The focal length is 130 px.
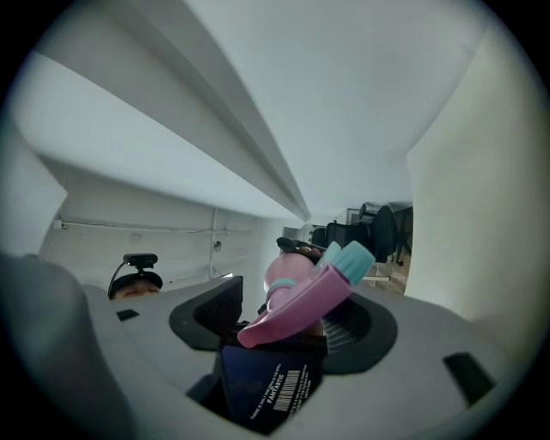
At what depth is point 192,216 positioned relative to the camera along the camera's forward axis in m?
2.119

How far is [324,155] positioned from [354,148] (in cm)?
16.6

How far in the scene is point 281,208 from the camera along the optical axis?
4.906 feet

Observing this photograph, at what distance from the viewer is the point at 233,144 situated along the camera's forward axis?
0.536 m

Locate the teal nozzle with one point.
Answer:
(354, 257)

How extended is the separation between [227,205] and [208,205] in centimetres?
67.1

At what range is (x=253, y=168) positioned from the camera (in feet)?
2.398

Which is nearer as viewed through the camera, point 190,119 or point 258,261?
point 190,119

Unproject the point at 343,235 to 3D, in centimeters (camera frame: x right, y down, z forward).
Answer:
(84.9, 22.4, 159.3)

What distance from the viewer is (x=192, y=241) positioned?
7.792 feet

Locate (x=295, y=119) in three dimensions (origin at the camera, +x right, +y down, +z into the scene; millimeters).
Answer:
(63, -374, 419)

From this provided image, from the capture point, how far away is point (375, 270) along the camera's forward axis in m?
1.890

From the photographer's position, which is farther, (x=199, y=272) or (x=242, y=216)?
(x=242, y=216)

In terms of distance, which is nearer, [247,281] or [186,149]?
[186,149]

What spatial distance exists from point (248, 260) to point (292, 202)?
9.998ft

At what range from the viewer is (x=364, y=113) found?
1.027 ft

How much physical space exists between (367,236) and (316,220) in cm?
207.4

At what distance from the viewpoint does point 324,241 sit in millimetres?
1704
